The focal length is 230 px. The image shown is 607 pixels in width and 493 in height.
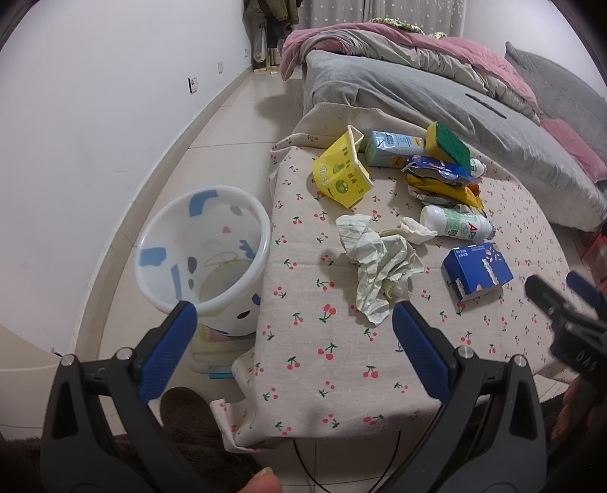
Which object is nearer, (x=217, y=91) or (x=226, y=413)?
(x=226, y=413)

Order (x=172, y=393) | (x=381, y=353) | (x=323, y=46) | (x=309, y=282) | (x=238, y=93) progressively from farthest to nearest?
(x=238, y=93), (x=323, y=46), (x=172, y=393), (x=309, y=282), (x=381, y=353)

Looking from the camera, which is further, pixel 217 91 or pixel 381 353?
pixel 217 91

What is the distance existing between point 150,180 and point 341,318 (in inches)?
32.02

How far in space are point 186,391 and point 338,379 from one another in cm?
38.5

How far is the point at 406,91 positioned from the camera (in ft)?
1.004

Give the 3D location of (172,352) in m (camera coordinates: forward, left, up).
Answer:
(0.075, 0.048, -0.045)

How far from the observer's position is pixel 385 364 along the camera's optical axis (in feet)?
0.556

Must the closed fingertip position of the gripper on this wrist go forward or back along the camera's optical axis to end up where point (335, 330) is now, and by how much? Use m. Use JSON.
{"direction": "forward", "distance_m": 0.060}

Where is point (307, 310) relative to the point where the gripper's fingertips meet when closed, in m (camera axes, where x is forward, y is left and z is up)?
(0.071, -0.012, -0.028)

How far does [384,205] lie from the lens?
287mm

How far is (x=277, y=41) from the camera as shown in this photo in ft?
5.993

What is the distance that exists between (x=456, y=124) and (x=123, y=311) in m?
0.889

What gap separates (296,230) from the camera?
257 millimetres

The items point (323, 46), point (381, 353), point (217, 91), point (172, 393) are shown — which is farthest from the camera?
point (217, 91)

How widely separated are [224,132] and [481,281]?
119.2 centimetres

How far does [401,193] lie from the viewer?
0.994ft

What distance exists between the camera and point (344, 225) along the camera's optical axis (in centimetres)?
21.1

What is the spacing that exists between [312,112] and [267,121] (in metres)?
0.932

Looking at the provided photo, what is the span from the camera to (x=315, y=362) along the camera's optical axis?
173mm

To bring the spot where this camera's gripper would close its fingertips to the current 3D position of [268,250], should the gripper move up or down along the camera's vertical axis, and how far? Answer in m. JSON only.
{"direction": "up", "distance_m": 0.023}

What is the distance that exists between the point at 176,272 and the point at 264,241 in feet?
0.630

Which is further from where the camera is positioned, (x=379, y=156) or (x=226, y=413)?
(x=379, y=156)

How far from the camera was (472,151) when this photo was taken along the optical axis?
322 mm

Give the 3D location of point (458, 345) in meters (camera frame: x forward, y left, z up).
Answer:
(0.172, -0.164, -0.106)

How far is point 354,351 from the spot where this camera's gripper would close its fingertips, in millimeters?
93

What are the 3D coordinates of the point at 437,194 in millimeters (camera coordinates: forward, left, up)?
(274, -198, 62)
